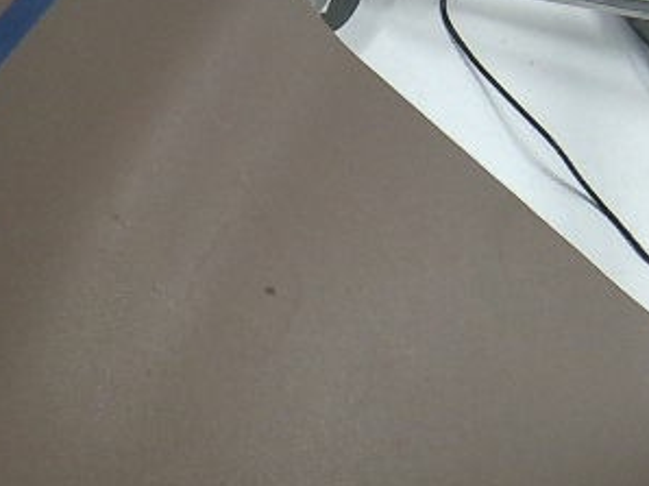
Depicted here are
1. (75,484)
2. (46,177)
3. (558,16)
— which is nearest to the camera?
(75,484)

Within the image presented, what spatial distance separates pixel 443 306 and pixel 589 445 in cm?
8.6

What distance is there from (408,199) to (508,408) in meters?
0.090

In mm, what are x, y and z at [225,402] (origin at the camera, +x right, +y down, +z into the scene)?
(-32, 51, 323)

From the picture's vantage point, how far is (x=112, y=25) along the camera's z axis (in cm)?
35.0

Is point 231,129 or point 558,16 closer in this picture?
point 231,129

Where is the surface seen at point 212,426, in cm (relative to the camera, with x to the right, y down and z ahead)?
(-3.6, 5.8, 31.7)

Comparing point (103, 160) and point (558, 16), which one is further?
point (558, 16)

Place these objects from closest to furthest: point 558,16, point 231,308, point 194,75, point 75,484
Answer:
point 75,484, point 231,308, point 194,75, point 558,16

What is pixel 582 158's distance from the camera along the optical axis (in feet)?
2.150

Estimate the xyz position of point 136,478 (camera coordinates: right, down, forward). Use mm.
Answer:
(-56, 70, 296)

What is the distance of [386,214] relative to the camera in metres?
0.392

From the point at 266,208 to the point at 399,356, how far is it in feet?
0.239

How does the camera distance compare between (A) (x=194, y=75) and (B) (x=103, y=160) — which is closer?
(B) (x=103, y=160)

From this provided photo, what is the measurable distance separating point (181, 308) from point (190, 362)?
1.8 cm

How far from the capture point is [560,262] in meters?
0.440

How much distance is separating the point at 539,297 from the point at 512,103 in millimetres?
237

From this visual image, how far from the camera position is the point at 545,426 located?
40.1cm

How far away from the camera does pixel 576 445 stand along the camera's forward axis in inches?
16.04

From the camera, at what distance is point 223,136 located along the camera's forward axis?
361mm

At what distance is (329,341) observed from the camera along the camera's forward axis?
0.356m

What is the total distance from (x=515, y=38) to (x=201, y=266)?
1.266ft

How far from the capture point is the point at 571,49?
0.691m
